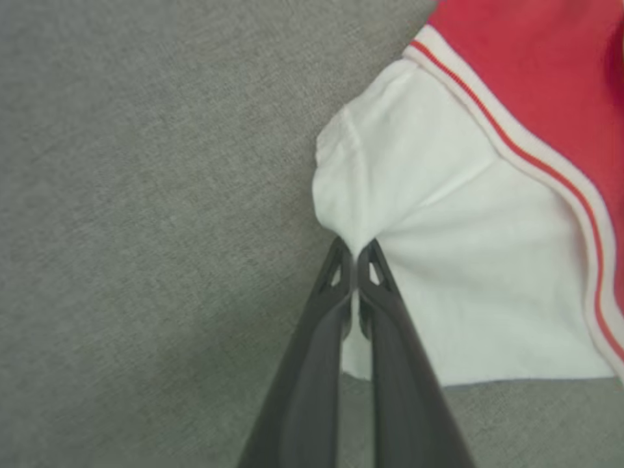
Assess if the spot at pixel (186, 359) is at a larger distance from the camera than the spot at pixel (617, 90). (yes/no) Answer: No
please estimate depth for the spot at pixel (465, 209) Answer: About 5.2 inches from the camera.
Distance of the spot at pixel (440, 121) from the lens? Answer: Depth: 5.3 inches.
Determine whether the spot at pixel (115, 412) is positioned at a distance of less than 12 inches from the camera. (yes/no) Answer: Yes
